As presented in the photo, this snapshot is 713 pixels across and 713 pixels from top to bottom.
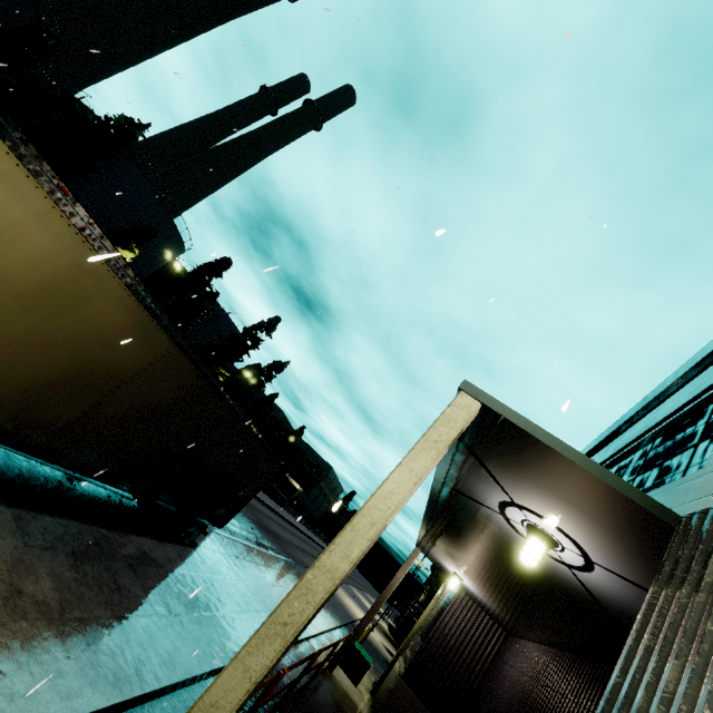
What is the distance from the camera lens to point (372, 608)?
12695mm

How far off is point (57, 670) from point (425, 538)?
9233 millimetres

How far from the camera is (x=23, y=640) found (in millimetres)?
4094

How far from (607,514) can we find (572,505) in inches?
14.5

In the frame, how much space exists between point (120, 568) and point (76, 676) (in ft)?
9.27

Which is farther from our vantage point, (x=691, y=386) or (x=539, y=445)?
(x=691, y=386)

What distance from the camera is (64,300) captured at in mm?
4676

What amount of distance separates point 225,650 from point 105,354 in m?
6.86

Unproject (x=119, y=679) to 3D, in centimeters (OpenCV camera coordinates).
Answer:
(-318, 433, 479)

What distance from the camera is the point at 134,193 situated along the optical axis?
120 ft

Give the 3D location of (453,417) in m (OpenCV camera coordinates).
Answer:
(0.97, 0.61, 3.55)

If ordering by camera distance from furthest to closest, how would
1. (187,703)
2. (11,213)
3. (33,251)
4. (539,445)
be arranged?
(187,703), (33,251), (11,213), (539,445)

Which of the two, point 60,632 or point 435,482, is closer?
point 60,632

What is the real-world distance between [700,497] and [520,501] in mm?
1955

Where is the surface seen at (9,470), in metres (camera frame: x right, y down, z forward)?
(-6.18, 2.03, 6.34)

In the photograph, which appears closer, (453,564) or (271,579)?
(453,564)

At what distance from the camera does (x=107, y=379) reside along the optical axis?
5.76 meters

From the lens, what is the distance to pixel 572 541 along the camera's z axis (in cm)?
422

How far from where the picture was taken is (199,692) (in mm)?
6355

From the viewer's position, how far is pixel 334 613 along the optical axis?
2320 cm

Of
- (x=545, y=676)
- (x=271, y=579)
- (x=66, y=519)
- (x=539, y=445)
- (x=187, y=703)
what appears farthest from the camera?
(x=271, y=579)

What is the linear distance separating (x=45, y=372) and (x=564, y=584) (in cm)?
811

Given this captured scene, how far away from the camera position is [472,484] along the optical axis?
206 inches
